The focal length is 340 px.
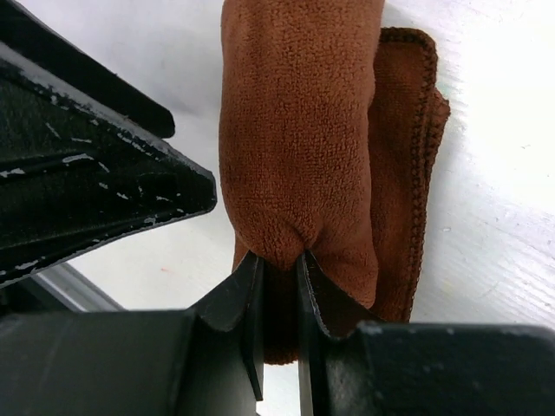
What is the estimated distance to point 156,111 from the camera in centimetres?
16.7

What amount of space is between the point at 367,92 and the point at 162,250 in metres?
0.181

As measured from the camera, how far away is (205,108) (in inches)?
8.07

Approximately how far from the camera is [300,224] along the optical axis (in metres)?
0.124

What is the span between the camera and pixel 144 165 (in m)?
0.091

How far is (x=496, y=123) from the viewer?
14.5 centimetres

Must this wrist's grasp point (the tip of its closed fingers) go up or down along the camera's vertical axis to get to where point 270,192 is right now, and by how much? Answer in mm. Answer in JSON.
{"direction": "up", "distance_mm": 25}

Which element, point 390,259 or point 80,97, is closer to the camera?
point 80,97

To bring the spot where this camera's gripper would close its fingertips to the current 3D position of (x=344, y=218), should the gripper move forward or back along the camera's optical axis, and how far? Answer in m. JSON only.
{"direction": "back", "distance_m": 0.019}

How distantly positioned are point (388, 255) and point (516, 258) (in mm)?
55

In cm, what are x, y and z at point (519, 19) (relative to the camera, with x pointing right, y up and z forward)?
(9.4, 7.8, 13.5)

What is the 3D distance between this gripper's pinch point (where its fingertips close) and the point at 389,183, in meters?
0.061

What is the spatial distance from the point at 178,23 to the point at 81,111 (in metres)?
0.153

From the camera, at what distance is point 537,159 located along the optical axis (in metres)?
0.141

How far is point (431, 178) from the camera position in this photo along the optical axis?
16.0 centimetres

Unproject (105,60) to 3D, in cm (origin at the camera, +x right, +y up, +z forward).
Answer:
(-12.3, 10.6, 23.2)

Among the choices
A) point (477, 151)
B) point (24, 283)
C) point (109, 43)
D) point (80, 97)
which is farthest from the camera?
point (24, 283)

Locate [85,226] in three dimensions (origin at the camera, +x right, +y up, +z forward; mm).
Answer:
(-54, -4, 91)

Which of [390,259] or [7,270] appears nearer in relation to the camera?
[7,270]

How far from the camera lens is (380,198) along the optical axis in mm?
163

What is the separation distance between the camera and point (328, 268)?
0.138 meters

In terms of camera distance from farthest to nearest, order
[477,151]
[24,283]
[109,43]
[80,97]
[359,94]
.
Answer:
1. [24,283]
2. [109,43]
3. [477,151]
4. [359,94]
5. [80,97]

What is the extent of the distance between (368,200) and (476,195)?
5.6cm

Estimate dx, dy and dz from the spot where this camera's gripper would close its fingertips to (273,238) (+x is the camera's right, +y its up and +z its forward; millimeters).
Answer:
(-2, 9, -27)

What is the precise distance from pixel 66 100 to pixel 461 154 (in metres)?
0.150

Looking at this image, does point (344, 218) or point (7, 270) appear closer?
point (7, 270)

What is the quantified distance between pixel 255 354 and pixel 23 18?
0.153 m
